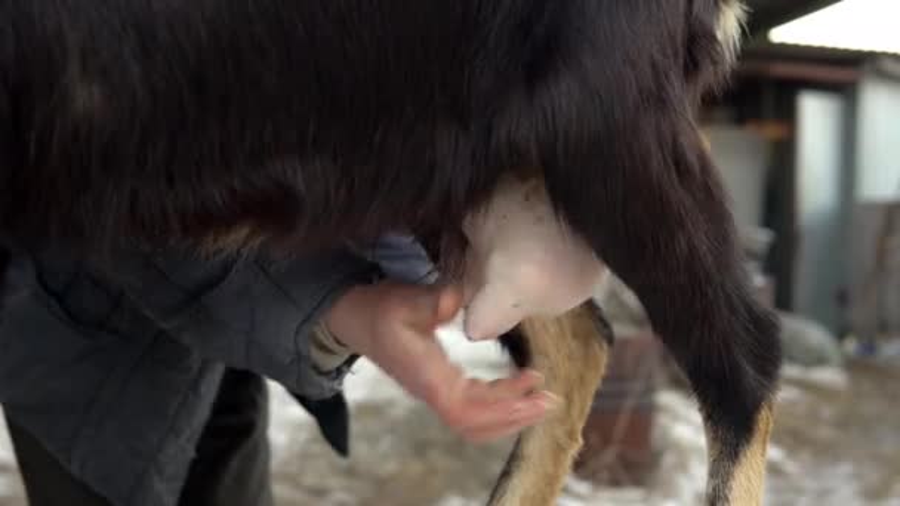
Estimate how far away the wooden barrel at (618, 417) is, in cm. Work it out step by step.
Edges: (650, 332), (610, 485)
Physical span ≈ 37.6 cm
Span in pixels = √((650 - 610)² + (485 - 332)²) = 158 px
Focal length ≈ 960 px
Distance from the camera = focal length · physical span / span in pixels = 960 · 37.6 / 158 = 228.5 cm
